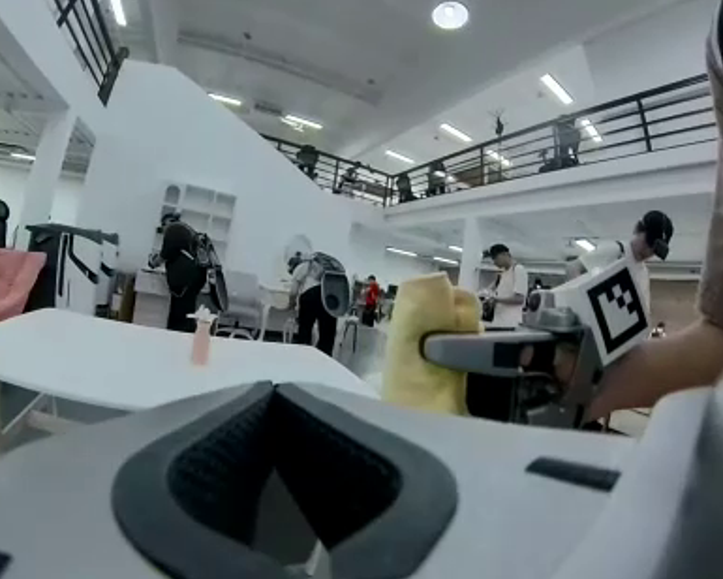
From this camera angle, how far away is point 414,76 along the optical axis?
222.90 inches

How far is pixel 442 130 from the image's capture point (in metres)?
7.42

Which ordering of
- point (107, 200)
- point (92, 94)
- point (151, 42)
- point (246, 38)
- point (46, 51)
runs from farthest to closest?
point (246, 38) > point (151, 42) > point (107, 200) > point (92, 94) > point (46, 51)

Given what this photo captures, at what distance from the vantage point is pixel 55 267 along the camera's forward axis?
57.92 inches

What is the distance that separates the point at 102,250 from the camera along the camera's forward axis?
6.279 feet

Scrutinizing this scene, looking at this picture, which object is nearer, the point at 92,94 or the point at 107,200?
the point at 92,94

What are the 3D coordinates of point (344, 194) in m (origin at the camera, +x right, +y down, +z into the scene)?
(-0.343, -2.275, 6.644)

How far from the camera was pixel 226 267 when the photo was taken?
3.37m

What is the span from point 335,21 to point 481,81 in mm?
3103

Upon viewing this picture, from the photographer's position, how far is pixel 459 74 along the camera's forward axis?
5057 millimetres

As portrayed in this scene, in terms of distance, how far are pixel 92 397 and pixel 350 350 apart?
170.37 inches

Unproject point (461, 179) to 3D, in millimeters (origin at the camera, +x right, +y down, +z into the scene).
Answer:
(2061, -2112, 5532)

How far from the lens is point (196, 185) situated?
296.9 cm

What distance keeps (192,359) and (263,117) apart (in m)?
9.09

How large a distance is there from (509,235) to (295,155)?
199.98 inches

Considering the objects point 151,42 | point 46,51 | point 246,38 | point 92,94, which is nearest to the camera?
point 46,51

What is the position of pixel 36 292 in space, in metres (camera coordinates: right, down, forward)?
(-2.618, 0.136, 1.372)

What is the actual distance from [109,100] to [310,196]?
3297 mm

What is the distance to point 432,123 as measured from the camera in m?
7.10

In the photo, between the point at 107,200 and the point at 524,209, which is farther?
the point at 524,209

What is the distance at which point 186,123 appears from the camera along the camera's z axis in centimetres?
289.2

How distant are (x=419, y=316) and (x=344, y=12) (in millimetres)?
6391

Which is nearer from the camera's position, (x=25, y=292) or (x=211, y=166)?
(x=25, y=292)
